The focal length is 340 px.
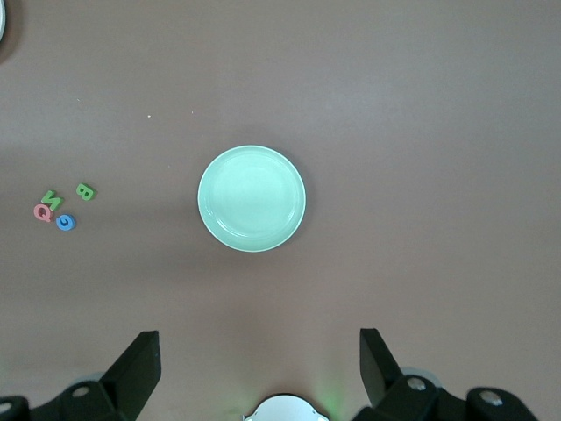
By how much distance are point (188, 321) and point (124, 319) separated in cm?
13.8

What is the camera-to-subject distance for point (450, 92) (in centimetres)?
59.7

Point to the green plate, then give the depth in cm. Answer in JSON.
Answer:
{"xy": [251, 197], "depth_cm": 64.5}

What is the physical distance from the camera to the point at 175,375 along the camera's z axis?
72.5 centimetres

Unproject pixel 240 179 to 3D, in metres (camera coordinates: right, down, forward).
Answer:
(-0.079, -0.061, 0.639)

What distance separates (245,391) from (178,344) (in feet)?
0.584

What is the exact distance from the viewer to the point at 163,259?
0.676 meters

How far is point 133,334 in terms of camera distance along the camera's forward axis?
709 mm

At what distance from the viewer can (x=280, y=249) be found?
2.174ft

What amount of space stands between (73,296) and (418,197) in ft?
2.365

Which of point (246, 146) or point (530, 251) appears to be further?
point (530, 251)

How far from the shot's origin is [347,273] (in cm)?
66.7

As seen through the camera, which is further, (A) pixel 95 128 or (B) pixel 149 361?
(A) pixel 95 128

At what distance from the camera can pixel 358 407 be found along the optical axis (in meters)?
0.724

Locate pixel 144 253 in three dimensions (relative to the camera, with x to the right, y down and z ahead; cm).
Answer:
(-27.6, 8.4, 67.5)

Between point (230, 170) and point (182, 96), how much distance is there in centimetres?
15.9

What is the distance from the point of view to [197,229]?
662 millimetres
